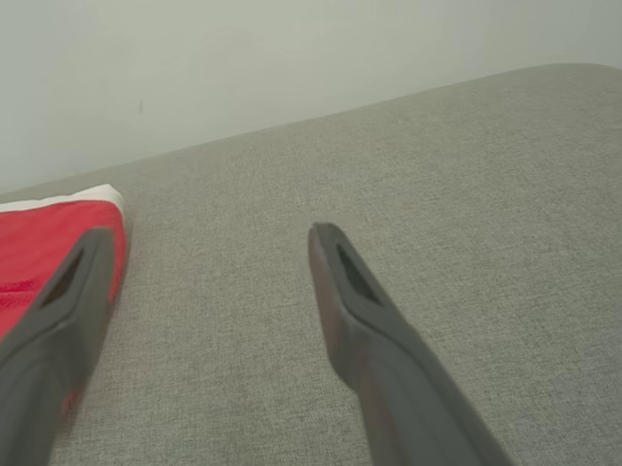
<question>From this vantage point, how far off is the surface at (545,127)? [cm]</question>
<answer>39.2 centimeters</answer>
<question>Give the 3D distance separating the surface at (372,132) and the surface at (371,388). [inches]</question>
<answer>14.5 inches</answer>
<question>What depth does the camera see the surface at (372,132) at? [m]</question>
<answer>0.429 meters</answer>
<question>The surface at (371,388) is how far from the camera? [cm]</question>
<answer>7.9 centimeters</answer>
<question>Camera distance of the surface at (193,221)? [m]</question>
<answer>0.349 meters</answer>
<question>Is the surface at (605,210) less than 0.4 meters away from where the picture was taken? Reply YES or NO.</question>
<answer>YES</answer>
